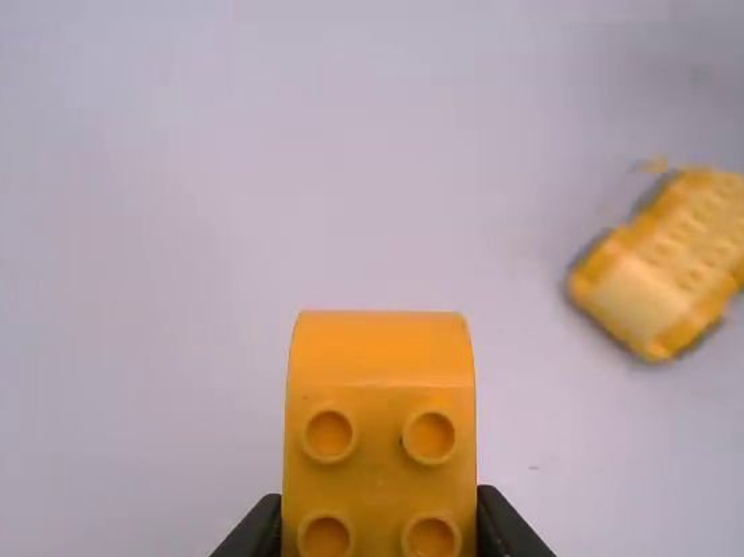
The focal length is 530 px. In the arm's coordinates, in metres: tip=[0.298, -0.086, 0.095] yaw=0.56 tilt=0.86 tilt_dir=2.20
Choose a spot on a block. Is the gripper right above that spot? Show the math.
Block: at (380, 452)
Where the gripper would land: (380, 519)
Offset right in the picture ≈ 0.001 m
Offset up in the picture ≈ 0.010 m
Picture right, in the arm's axes = (cos(yaw), sin(yaw)) = (cos(0.56), sin(0.56)) = (0.847, 0.531)
Picture up, in the arm's axes = (-sin(yaw), cos(yaw)) = (-0.531, 0.847)
Move = offset right × picture right + offset up × picture up = 0.001 × (0.847, 0.531) + 0.010 × (-0.531, 0.847) = (-0.004, 0.009) m
Target = tip + move = (0.298, -0.086) + (-0.004, 0.009) = (0.294, -0.077) m
Distance to move = √((-0.004)² + 0.009²) = 0.010 m
Lined up (within 0.02 m)? 0.010 < 0.02, so yes
